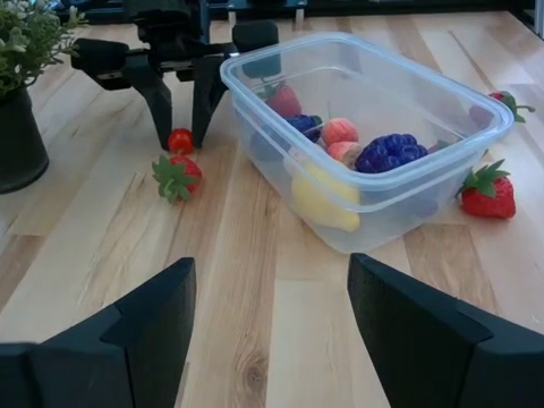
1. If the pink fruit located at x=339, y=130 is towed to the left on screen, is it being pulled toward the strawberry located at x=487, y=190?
no
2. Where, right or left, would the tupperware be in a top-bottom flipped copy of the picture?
right
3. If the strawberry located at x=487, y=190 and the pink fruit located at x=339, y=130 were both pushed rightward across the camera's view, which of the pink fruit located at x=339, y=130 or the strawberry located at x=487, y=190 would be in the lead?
the strawberry
